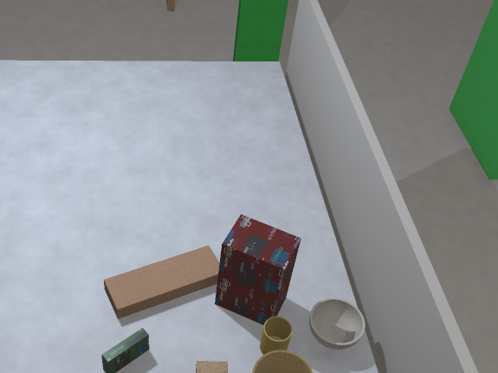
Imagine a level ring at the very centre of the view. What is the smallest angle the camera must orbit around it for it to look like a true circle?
45°
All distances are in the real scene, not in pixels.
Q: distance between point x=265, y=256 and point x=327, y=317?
0.22 m
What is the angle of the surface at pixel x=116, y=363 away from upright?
1°
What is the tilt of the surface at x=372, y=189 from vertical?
0°
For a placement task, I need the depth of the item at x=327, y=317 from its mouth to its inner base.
0.04 m
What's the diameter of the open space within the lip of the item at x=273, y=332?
0.05 m
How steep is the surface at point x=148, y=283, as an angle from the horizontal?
0°
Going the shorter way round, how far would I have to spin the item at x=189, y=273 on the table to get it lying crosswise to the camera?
28°
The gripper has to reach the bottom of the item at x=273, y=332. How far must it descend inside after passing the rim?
0.06 m
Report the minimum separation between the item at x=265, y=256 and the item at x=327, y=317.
0.06 m
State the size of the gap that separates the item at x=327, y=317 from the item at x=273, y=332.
0.04 m
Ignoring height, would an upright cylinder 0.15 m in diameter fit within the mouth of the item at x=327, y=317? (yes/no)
No
